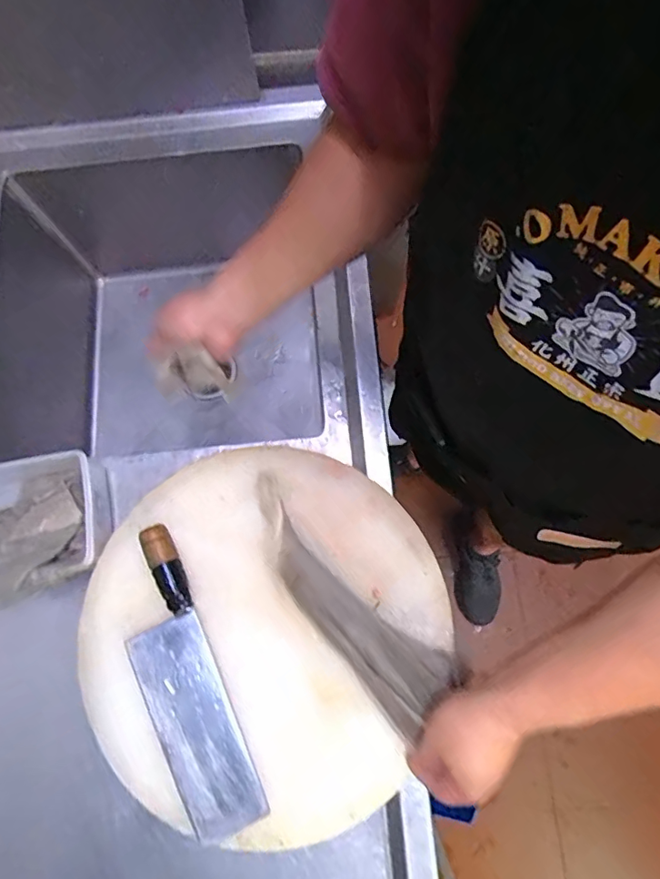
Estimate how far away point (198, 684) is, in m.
0.50
